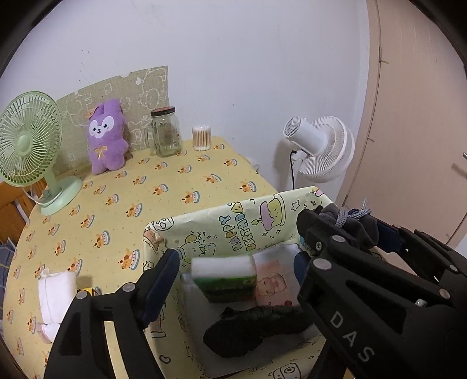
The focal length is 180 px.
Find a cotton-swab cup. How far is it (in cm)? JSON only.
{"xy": [201, 137], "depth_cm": 49.3}
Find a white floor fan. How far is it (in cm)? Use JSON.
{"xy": [318, 149], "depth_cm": 59.2}
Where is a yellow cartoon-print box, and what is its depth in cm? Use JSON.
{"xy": [233, 227], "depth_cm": 18.0}
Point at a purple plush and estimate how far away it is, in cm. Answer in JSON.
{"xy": [108, 137], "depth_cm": 38.4}
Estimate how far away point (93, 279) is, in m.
0.186
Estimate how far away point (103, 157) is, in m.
0.394
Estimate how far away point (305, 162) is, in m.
0.651
